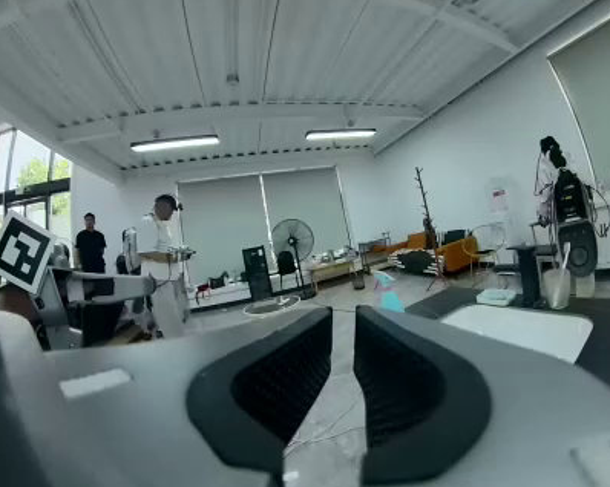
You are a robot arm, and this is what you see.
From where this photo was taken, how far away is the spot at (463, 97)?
Close to 243.6 cm.
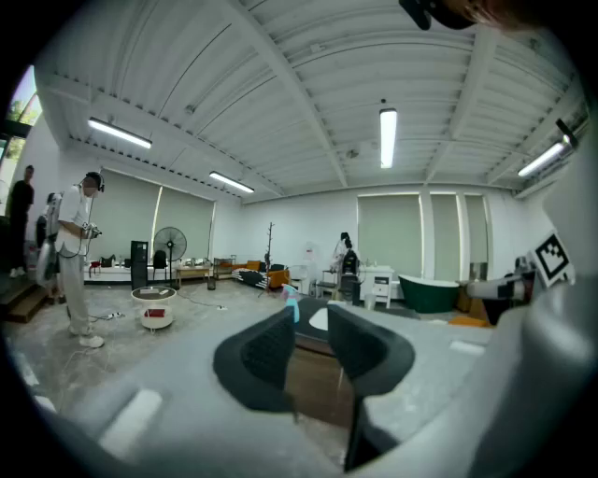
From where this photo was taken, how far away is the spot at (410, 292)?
Close to 213.8 cm.
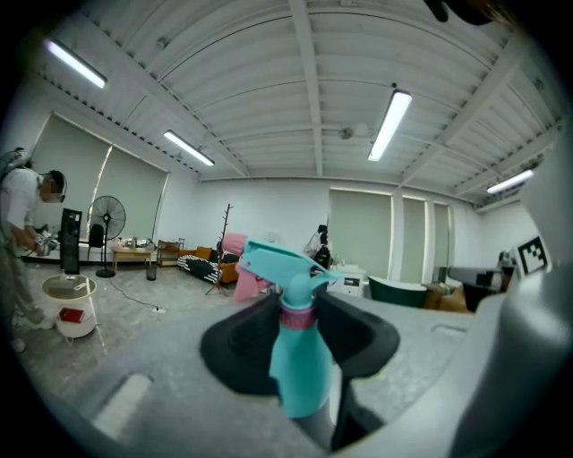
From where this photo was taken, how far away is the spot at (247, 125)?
Close to 181.4 cm.
